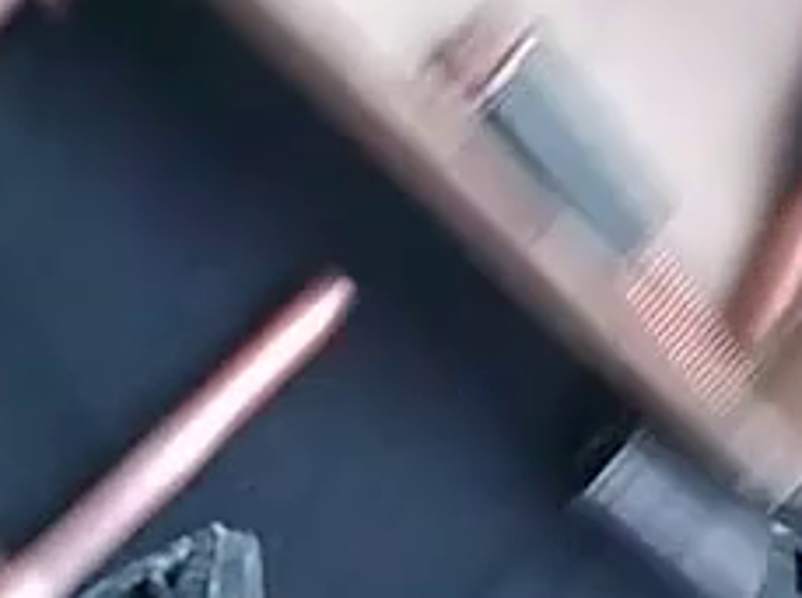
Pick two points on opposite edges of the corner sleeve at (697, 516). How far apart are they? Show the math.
Physical span ≈ 1.6 cm
Edges: (665, 565), (718, 486)
Span in pixels = √((718 - 665)² + (565 - 486)²) = 95 px
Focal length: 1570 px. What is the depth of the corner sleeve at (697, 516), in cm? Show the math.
Distance from the camera = focal length × physical span / span in pixels = 1570 × 1.6 / 95 = 26.4 cm
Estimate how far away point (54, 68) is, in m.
0.245
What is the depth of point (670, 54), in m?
0.263
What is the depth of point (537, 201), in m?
0.242
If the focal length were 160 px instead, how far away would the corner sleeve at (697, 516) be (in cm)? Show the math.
Distance from the camera = focal length × physical span / span in pixels = 160 × 1.6 / 95 = 2.7 cm
